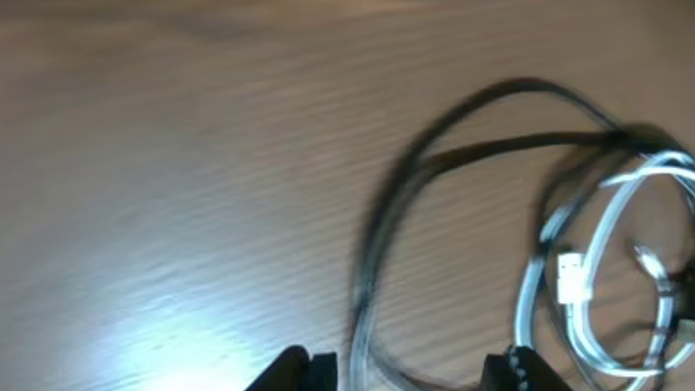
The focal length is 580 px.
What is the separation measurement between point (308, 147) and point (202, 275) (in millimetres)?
64

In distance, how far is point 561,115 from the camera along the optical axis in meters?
0.278

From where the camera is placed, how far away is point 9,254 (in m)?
0.209

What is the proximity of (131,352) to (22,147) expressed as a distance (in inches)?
3.25

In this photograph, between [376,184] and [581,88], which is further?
[581,88]

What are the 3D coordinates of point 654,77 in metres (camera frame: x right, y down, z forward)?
(0.166, -0.064, 0.296)

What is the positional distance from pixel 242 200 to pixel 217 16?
7.0 centimetres

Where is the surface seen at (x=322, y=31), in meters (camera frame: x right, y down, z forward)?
(-0.010, -0.066, 0.233)

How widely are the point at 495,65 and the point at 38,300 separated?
20.6 cm

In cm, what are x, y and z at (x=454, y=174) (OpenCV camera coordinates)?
(4.9, -1.0, 26.2)

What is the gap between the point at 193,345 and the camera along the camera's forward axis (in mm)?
234

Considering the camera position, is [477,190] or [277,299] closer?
[277,299]

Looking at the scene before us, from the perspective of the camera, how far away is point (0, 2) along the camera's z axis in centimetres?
19.7

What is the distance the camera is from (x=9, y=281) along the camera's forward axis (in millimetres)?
210

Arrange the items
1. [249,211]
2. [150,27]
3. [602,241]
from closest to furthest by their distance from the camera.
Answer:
[150,27] < [249,211] < [602,241]

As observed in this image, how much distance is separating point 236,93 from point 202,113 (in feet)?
0.048

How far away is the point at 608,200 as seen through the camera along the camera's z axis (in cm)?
29.6

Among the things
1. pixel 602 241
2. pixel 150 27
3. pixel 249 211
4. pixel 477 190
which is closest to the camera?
pixel 150 27

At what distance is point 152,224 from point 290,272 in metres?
0.056

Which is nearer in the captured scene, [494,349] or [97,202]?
[97,202]

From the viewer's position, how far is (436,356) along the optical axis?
272mm

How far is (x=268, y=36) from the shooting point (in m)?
0.227

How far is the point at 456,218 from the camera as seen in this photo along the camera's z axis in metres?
0.266
